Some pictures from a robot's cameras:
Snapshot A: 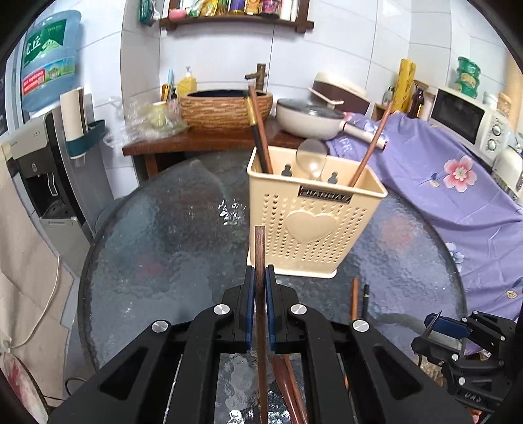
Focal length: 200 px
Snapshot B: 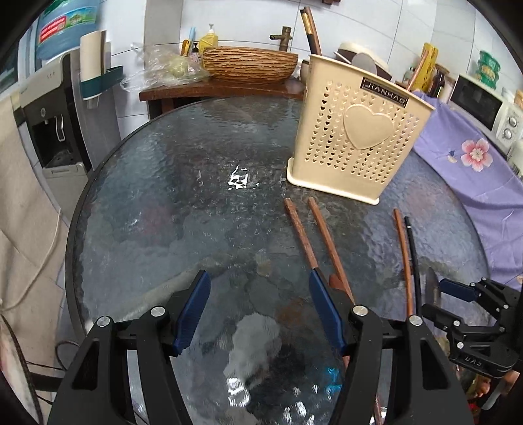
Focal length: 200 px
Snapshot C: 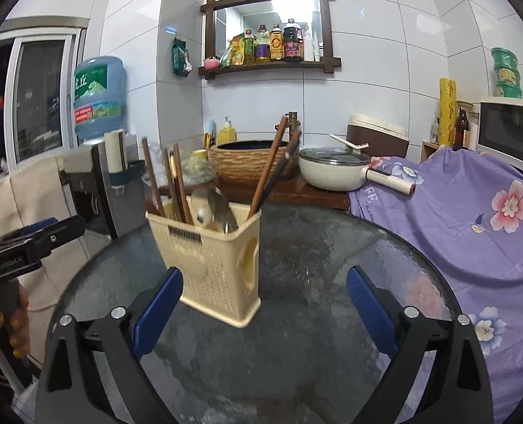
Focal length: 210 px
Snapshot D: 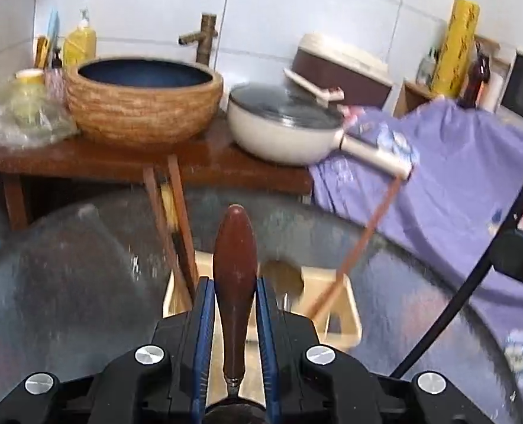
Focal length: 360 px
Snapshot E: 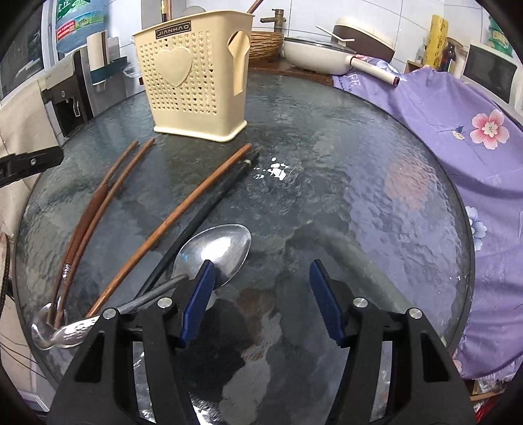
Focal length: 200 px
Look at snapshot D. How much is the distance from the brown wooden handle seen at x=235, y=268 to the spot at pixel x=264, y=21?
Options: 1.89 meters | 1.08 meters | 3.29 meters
1.08 meters
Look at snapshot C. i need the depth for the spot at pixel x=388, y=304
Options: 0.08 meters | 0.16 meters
0.08 meters
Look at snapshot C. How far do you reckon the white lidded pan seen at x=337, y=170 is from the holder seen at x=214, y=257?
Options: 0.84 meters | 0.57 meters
0.57 meters
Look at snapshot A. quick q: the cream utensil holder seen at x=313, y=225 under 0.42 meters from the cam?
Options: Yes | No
Yes
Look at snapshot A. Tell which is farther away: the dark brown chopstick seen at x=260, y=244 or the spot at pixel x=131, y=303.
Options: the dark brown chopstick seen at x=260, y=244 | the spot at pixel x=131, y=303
the spot at pixel x=131, y=303
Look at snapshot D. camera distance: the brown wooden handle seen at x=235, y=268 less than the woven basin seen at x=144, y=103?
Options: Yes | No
Yes
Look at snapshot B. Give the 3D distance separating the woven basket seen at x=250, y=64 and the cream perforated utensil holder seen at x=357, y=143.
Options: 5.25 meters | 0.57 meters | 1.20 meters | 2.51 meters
0.57 meters
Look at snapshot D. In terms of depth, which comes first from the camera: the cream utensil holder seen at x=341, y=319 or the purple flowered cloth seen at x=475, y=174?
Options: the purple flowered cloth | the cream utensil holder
the cream utensil holder
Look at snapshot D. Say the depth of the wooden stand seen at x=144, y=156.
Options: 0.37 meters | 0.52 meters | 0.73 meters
0.73 meters
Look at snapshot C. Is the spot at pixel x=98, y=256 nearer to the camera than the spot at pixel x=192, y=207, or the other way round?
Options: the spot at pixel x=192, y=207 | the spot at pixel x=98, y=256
the spot at pixel x=192, y=207
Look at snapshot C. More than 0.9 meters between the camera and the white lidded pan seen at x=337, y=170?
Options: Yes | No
No
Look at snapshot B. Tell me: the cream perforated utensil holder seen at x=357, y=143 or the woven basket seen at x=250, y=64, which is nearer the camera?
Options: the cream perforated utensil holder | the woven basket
the cream perforated utensil holder
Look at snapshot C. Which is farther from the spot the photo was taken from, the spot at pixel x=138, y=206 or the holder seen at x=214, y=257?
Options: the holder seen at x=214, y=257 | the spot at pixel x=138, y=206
the spot at pixel x=138, y=206
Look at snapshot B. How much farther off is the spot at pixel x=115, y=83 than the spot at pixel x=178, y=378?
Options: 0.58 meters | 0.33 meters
0.33 meters
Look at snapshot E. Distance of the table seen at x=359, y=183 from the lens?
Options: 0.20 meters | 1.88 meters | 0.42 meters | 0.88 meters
0.20 meters
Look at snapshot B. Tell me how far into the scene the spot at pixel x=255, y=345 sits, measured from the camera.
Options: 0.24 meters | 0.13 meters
0.13 meters
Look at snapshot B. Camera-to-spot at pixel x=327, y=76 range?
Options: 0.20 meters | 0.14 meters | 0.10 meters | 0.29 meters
0.14 meters
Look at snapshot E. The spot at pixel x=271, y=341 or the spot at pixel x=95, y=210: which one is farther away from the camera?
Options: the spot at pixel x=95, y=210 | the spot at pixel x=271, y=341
the spot at pixel x=95, y=210
